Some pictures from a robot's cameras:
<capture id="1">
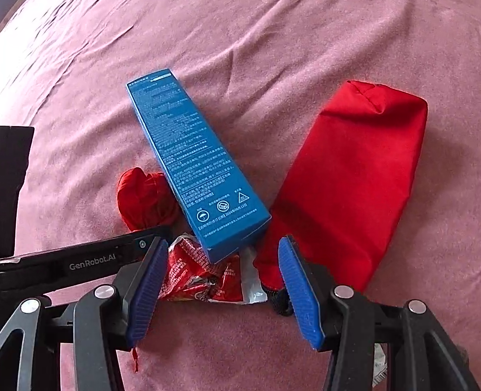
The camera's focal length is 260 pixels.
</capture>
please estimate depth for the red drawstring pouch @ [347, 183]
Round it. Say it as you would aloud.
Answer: Eight inches.
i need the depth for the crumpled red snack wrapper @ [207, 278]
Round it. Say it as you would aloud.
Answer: Eight inches.
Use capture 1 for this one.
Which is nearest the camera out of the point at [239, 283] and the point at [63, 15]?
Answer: The point at [239, 283].
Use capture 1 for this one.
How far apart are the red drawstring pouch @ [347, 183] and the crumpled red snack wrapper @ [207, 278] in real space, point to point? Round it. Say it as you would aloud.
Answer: Five inches.
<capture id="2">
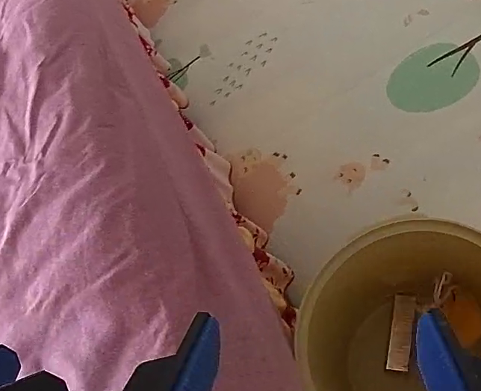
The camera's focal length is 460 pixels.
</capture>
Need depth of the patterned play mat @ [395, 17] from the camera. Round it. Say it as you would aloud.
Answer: Thirty-eight inches.
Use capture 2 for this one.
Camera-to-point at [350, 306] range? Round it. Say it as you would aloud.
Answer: Twenty-six inches.
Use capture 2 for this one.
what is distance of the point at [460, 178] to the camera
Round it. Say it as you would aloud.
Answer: Thirty-one inches.
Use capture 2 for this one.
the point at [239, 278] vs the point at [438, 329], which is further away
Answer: The point at [239, 278].
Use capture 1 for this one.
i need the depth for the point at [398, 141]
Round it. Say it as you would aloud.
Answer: Seven inches.
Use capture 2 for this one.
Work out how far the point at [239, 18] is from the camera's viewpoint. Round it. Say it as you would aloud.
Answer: Forty-six inches.
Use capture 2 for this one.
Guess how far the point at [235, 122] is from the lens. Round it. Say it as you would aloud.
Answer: Forty inches.
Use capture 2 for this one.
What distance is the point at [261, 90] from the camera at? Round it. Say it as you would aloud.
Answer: Forty inches.
